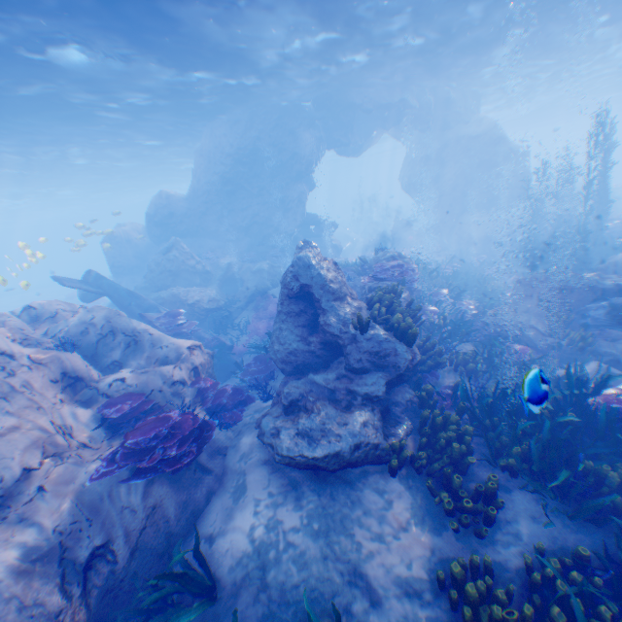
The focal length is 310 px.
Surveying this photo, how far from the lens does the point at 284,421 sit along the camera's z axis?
21.8 feet

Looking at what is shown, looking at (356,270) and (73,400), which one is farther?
(356,270)

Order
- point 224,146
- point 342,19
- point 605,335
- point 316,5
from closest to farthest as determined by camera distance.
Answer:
point 605,335
point 316,5
point 342,19
point 224,146

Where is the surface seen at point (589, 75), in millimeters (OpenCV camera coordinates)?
(23950, -20271, 26750)

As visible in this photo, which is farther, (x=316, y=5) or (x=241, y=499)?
(x=316, y=5)

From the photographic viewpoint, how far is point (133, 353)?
9477 millimetres

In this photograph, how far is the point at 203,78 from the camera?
15.8 m

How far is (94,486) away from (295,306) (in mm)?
5891

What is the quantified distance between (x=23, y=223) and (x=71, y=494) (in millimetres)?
96595

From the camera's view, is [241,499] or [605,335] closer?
[241,499]

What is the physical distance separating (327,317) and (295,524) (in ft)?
15.0

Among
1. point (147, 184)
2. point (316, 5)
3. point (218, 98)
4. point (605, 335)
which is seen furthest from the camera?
point (147, 184)

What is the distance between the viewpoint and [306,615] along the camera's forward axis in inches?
171

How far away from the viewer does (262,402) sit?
9086 mm

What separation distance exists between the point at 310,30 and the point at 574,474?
1718 centimetres

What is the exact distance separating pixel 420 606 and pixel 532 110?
5097cm

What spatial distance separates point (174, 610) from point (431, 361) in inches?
303

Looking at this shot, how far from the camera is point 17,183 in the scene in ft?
105

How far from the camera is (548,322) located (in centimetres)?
1073

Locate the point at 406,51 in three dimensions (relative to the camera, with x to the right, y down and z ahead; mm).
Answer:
(5069, -13767, 16469)

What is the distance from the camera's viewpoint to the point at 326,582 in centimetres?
459

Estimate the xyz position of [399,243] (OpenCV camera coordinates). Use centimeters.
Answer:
(895, -680, 3130)

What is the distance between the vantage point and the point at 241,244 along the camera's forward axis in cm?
2416
